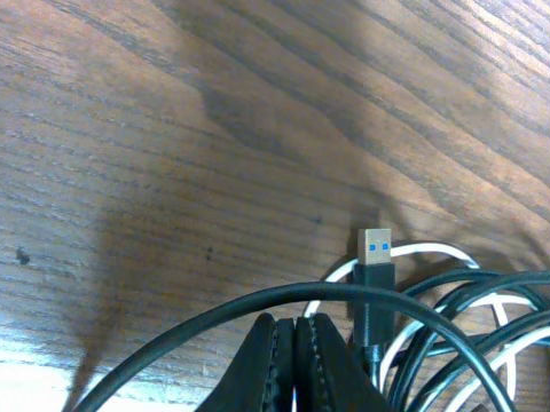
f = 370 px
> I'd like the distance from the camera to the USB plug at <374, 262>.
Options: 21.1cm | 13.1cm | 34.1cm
13.1cm
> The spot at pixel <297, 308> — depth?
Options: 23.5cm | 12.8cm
12.8cm
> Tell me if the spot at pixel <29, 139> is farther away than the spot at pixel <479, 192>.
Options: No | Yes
No
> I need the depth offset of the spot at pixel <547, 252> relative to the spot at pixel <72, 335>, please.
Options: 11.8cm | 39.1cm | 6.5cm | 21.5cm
6.5cm
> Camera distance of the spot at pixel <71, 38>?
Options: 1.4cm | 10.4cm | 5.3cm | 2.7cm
10.4cm
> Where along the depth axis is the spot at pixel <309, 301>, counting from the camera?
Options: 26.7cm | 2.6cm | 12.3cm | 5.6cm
12.3cm
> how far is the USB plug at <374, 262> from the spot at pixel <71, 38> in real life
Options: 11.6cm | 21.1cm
11.6cm
